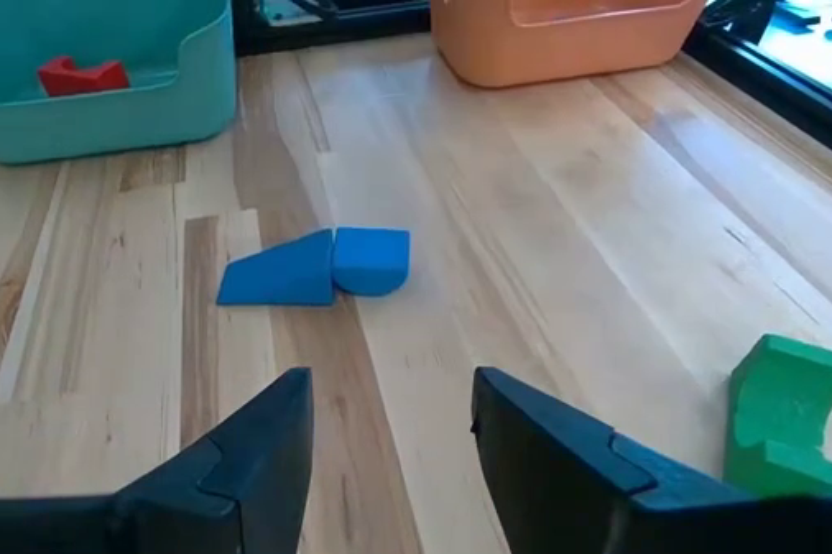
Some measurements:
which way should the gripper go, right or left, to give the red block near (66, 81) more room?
right
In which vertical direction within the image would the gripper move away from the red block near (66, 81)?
down
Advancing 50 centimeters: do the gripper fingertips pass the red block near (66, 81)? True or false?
True
